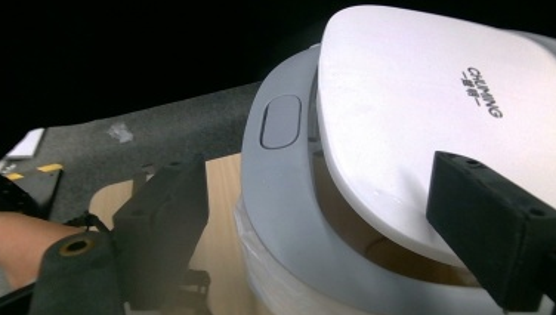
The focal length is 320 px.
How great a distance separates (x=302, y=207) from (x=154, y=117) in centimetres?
160.0

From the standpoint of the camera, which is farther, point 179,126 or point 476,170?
point 179,126

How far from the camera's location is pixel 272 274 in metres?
0.139

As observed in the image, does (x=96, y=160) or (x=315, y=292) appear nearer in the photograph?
(x=315, y=292)

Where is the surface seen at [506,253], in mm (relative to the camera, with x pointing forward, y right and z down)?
(67, 49, 21)

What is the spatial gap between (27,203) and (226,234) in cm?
135.4

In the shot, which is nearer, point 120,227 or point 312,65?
point 120,227

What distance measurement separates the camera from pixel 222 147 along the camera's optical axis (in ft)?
4.651

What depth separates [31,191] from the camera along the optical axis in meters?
1.384

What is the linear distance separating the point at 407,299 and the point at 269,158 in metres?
0.083

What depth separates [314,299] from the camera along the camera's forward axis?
127 mm

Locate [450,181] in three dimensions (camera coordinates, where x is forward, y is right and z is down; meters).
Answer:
(0.087, 0.048, 0.007)

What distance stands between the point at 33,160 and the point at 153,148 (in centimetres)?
57.5

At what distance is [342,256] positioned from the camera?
0.396 feet

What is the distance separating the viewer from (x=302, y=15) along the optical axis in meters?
1.203

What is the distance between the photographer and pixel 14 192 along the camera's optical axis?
1297 millimetres

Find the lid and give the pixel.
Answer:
(436, 116)

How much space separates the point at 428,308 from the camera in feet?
0.359
